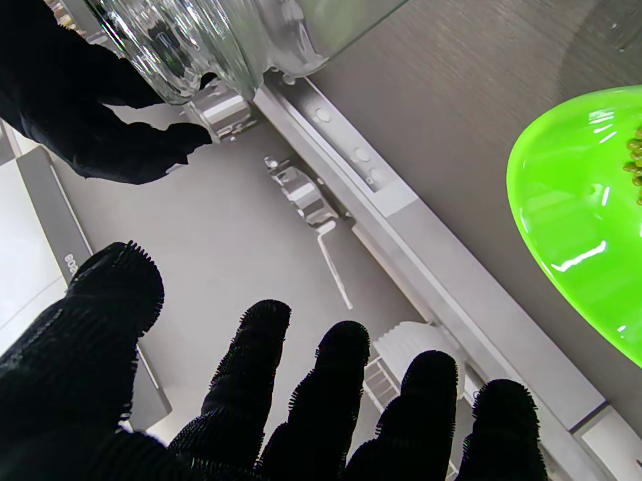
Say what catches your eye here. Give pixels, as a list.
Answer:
- jar (213, 33)

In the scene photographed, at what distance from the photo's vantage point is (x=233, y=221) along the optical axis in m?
0.52

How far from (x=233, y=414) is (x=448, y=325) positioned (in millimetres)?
407

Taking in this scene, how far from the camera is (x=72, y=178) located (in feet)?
1.84

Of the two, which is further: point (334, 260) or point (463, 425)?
point (334, 260)

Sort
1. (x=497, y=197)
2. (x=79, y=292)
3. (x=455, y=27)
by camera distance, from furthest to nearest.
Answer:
1. (x=497, y=197)
2. (x=455, y=27)
3. (x=79, y=292)

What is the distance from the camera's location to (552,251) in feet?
0.74

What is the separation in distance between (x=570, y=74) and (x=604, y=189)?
64mm

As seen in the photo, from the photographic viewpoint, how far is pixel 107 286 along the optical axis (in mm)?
67

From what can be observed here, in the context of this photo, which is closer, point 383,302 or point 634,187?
point 634,187

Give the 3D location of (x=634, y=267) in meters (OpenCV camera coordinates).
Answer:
(0.176, 0.016, 0.223)

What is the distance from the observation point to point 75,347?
56 mm

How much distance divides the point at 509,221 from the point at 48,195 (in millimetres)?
643

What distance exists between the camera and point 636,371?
34.6 centimetres

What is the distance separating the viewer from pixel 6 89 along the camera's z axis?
16.7cm

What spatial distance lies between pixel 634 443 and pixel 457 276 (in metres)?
0.25

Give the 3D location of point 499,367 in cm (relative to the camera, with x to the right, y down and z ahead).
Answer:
(20.6, 14.9, 44.2)

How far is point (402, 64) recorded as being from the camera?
348mm
